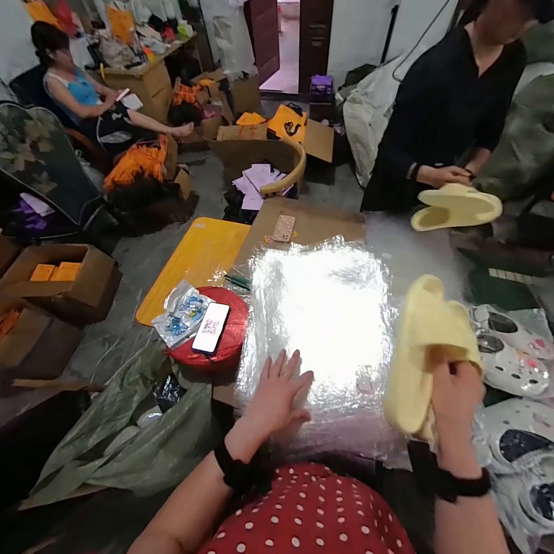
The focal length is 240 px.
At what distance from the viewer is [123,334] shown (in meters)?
1.666

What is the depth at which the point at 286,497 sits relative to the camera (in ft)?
1.026

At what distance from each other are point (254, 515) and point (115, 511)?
52.43 inches

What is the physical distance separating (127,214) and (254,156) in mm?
1166

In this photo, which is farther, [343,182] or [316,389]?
[343,182]

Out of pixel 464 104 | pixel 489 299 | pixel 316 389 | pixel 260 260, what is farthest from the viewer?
pixel 489 299

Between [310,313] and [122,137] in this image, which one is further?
[122,137]

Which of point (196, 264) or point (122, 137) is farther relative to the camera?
point (122, 137)

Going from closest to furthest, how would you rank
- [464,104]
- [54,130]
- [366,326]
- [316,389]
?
[316,389], [366,326], [464,104], [54,130]

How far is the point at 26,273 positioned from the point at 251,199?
5.359ft

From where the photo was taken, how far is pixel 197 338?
74.9cm

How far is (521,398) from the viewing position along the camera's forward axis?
0.709 m

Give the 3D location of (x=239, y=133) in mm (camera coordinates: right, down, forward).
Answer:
(-349, -1334, 2219)

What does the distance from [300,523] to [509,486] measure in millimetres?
661

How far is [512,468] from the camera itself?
0.582 meters

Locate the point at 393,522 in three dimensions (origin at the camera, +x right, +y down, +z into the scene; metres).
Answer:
(0.193, 0.408, 0.396)

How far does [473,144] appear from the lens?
99.5 cm

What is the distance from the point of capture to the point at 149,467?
2.247 ft

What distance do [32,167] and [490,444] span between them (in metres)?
2.206

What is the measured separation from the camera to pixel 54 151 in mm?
1386

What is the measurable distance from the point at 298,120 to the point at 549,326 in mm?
2463

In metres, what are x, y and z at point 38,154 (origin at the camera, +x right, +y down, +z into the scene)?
(-1.309, -0.673, 1.310)

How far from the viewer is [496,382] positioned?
0.717 m
